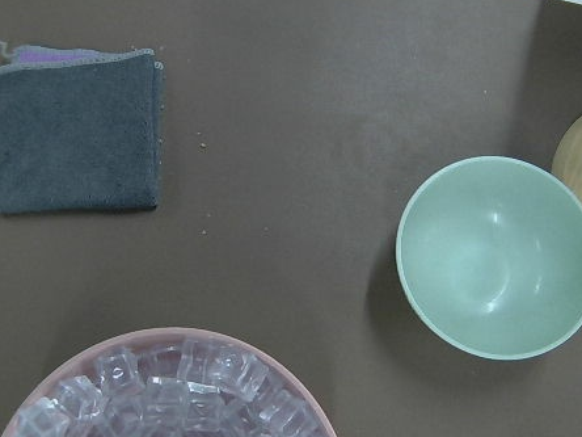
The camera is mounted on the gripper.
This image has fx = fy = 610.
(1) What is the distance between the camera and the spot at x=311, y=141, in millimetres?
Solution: 470 millimeters.
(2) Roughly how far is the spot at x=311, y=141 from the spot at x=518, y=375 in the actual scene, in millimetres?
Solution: 230 millimeters.
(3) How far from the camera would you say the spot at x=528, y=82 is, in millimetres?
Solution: 484 millimeters.
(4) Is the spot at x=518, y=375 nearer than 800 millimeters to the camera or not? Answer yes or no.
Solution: Yes.
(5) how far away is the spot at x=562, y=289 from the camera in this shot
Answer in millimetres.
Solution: 409 millimeters.
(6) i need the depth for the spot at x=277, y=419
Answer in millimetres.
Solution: 341 millimeters.
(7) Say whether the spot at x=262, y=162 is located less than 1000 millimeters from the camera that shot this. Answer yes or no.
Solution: Yes.
